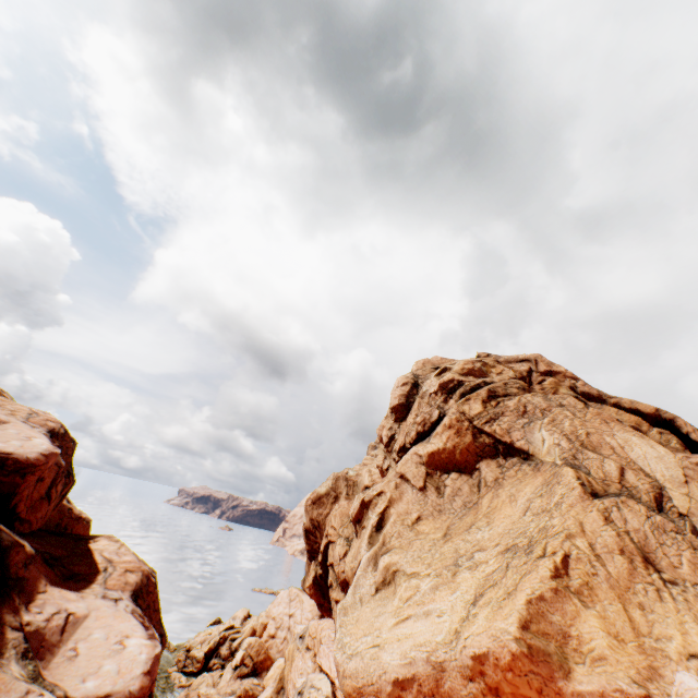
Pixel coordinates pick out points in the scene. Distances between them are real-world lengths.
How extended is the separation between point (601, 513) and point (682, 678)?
600 cm

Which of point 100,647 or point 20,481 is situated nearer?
point 100,647

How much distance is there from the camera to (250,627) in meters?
46.4

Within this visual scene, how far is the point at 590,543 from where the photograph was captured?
15328mm

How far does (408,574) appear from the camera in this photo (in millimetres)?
16906

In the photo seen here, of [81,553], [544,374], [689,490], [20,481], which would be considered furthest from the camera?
[544,374]

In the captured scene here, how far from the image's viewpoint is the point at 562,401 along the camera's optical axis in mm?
24500

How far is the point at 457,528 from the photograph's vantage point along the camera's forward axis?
1895cm

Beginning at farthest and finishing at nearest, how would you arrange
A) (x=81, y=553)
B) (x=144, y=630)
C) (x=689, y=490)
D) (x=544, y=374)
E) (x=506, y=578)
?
1. (x=544, y=374)
2. (x=81, y=553)
3. (x=144, y=630)
4. (x=689, y=490)
5. (x=506, y=578)

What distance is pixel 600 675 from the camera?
39.4 feet

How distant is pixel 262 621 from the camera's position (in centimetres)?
4647

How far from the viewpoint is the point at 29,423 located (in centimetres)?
2841

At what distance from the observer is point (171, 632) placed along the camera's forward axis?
53.5m

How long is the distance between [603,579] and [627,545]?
2.38 m

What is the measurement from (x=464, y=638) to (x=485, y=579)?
2929 mm

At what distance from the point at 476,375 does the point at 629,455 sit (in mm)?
10397

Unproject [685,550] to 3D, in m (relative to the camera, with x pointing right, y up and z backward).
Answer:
(15.13, -9.05, -15.70)

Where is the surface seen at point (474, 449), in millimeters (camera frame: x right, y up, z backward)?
(8099, -6486, -22438)

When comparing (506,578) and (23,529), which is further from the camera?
(23,529)

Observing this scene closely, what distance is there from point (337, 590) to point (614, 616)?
14960 millimetres

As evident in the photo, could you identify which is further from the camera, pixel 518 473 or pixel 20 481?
pixel 20 481

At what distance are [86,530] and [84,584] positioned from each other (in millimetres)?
16945

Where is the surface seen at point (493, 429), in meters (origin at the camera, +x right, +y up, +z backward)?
(9.47, -5.25, -22.86)
